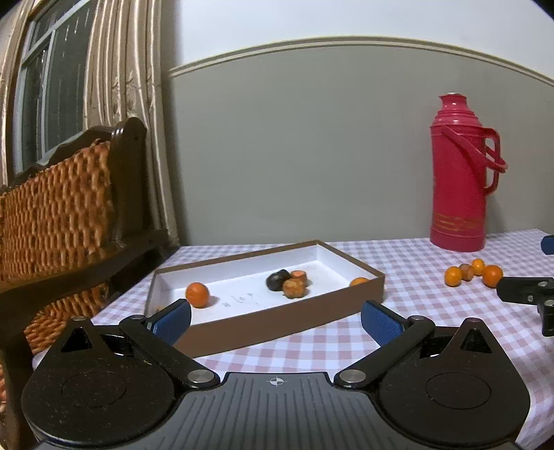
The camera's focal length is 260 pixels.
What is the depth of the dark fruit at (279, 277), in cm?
42.6
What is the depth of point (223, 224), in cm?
74.3
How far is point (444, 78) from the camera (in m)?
0.504
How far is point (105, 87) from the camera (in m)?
0.594
